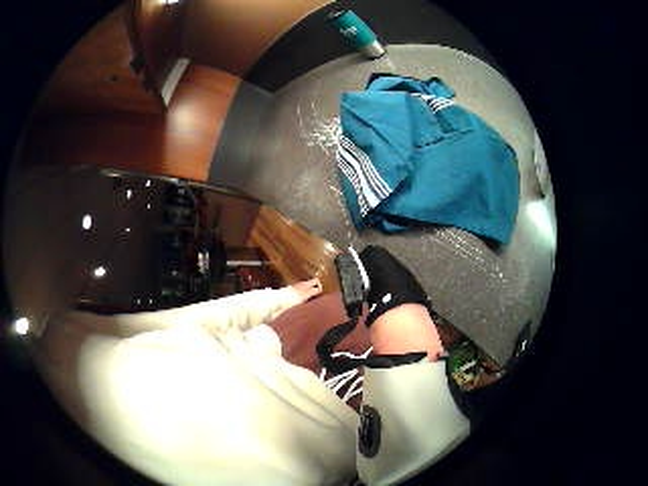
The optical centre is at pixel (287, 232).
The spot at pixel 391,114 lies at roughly 17.0 centimetres from the camera.
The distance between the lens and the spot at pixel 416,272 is 20.2 centimetres.
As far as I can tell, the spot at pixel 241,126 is 69.6 centimetres from the camera.
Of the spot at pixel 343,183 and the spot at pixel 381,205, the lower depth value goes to the spot at pixel 381,205.
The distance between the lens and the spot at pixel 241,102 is 63.7 centimetres.
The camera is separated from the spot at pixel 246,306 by 29.1 centimetres.
